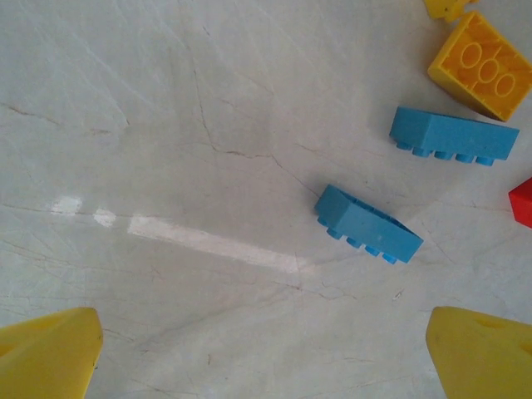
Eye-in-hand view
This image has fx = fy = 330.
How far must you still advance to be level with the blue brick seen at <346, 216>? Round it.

10 cm.

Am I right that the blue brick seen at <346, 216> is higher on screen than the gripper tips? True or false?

True.

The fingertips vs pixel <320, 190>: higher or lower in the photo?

Lower.

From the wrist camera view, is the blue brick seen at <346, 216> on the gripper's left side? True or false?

False.

